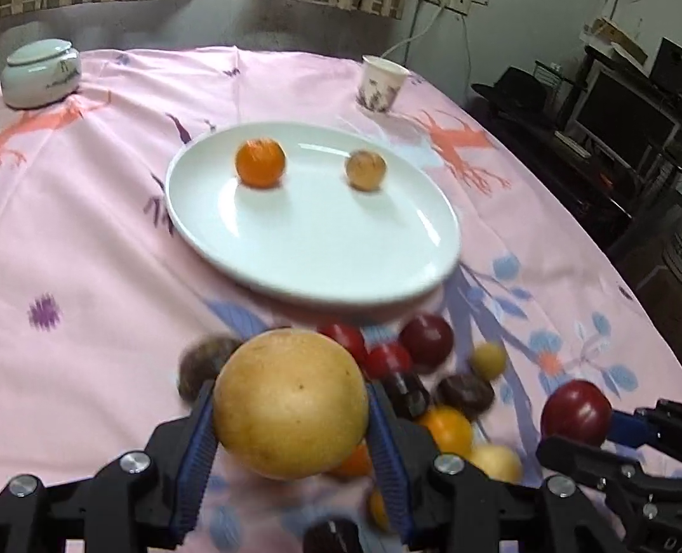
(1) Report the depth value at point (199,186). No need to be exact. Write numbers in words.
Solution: thirty-one centimetres
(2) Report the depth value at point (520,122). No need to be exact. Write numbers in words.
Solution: one hundred fourteen centimetres
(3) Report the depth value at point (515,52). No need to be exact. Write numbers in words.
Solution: one hundred twenty-seven centimetres
